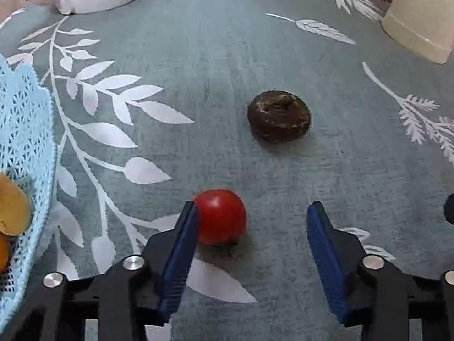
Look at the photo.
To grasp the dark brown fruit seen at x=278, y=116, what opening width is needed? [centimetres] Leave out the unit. 4.2
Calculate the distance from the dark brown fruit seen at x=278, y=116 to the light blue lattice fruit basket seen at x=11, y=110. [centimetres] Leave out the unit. 18.3
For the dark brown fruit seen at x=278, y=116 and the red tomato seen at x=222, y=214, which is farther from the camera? dark brown fruit
